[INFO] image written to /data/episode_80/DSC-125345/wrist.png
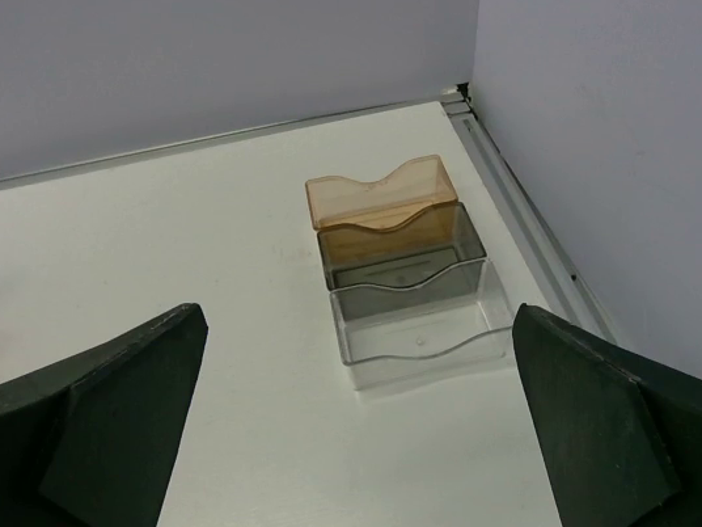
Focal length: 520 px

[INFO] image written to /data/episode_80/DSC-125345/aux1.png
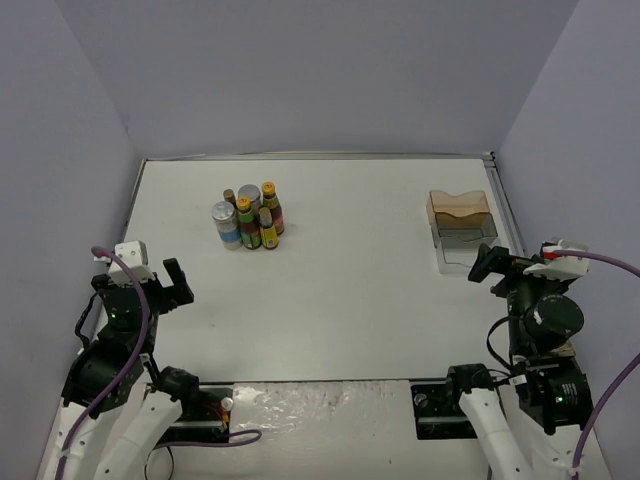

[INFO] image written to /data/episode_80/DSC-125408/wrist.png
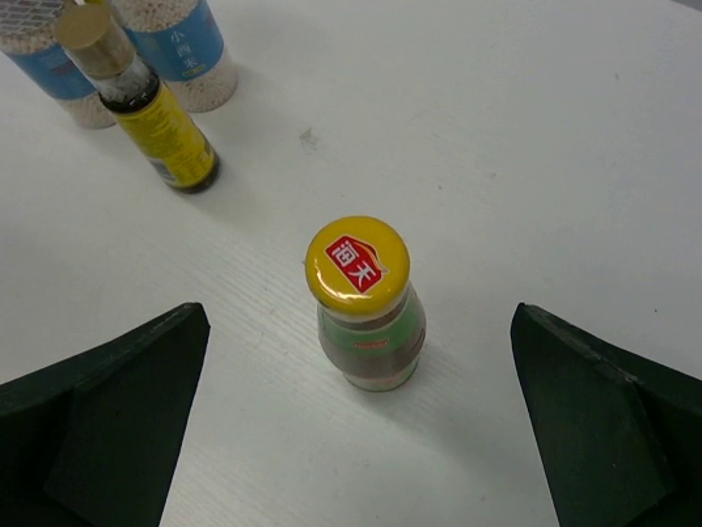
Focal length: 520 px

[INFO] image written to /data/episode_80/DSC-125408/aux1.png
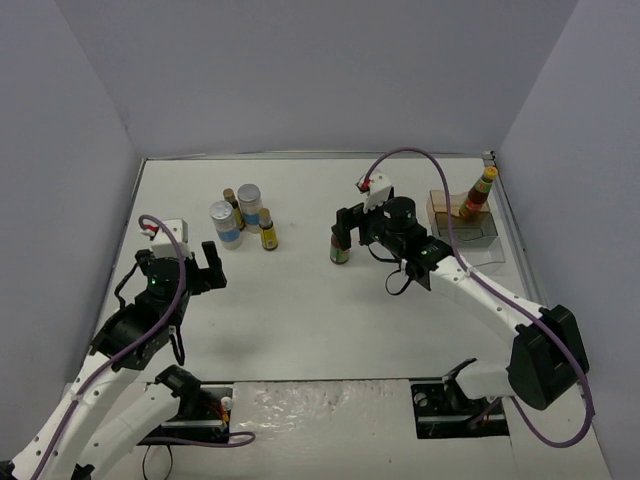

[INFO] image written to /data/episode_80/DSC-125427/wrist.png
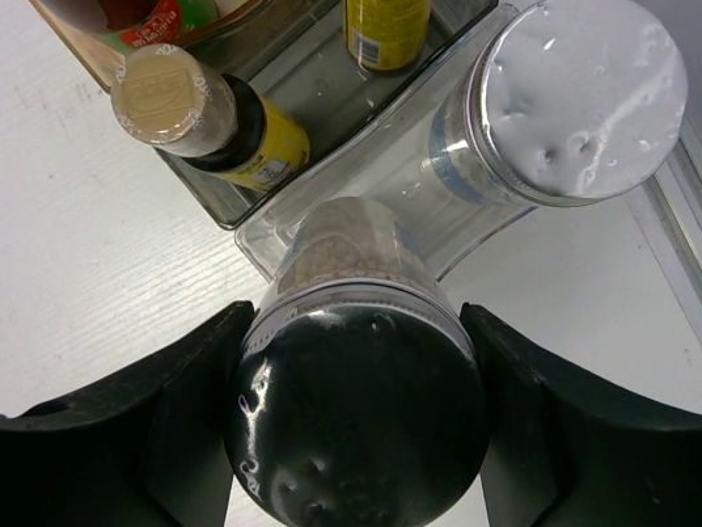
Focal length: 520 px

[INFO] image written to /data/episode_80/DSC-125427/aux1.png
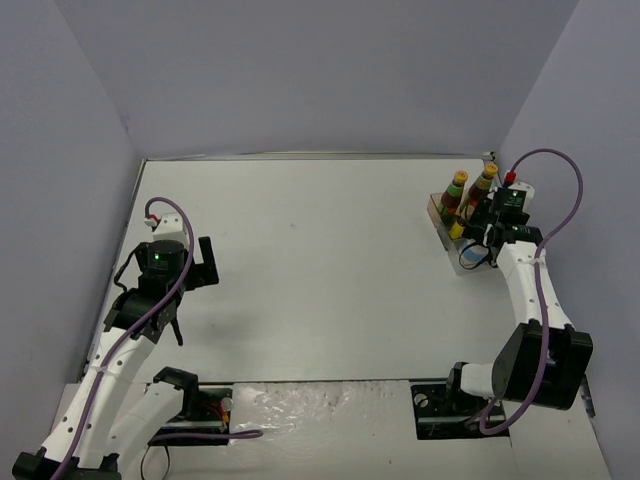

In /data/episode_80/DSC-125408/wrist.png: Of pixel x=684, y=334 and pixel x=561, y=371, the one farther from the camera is pixel x=684, y=334.
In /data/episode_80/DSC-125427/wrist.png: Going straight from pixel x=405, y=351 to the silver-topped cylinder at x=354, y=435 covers 1.9 cm.
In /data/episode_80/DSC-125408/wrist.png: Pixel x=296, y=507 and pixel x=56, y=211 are 27.5 cm apart.
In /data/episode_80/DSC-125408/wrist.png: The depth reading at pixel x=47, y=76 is 34.4 cm.
